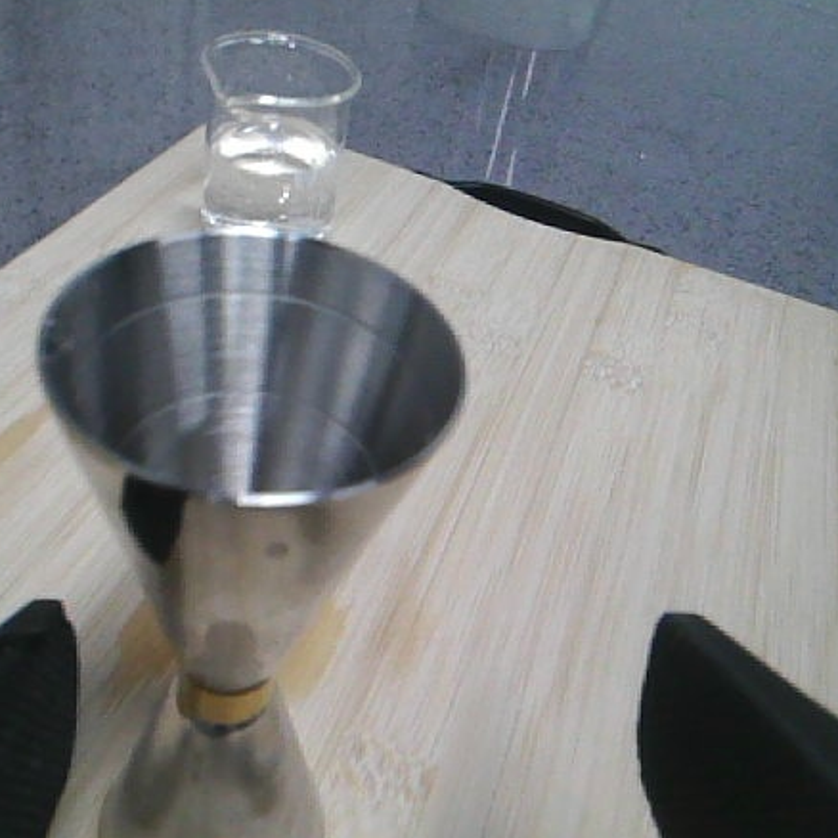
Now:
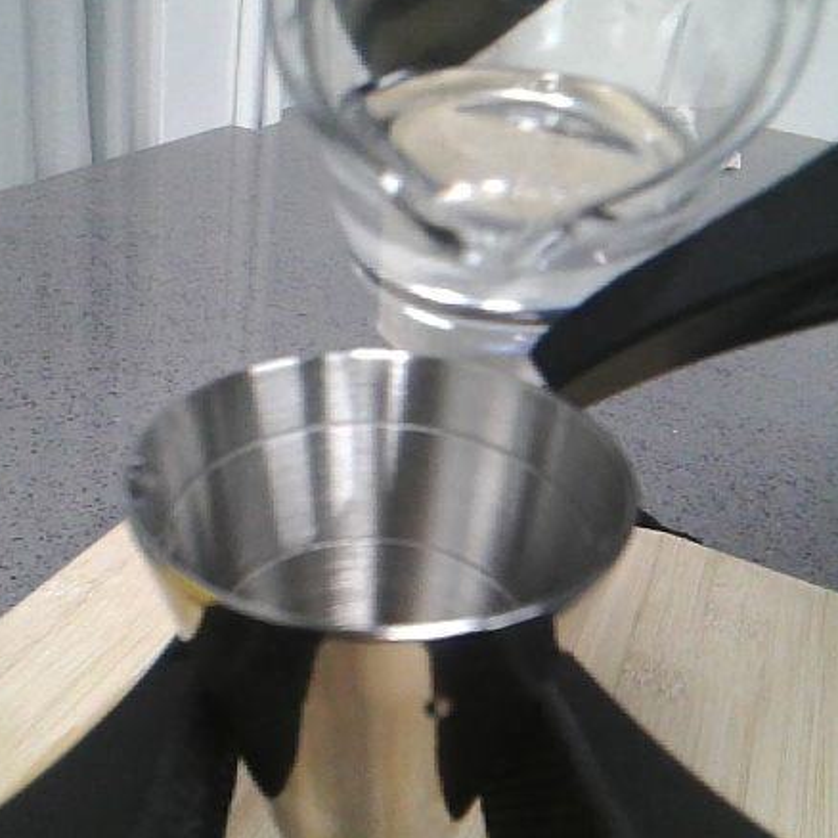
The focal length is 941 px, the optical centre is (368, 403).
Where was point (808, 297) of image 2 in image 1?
moved
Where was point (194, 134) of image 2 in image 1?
out of view
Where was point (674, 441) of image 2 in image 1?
[642, 164]
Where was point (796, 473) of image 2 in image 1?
[763, 196]
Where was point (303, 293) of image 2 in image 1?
[249, 9]
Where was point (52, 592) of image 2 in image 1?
out of view
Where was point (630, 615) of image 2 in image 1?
[592, 318]
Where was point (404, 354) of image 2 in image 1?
moved
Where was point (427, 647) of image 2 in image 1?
moved
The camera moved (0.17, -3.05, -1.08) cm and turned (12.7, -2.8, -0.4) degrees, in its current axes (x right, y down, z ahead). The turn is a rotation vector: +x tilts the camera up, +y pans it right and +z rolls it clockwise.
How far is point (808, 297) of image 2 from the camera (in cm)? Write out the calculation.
In image 1: it moved, so can't triangulate
Depth ≈ 9.4 cm
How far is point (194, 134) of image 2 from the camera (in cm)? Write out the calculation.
In image 1: out of view, so can't triangulate
Depth ≈ 85.8 cm
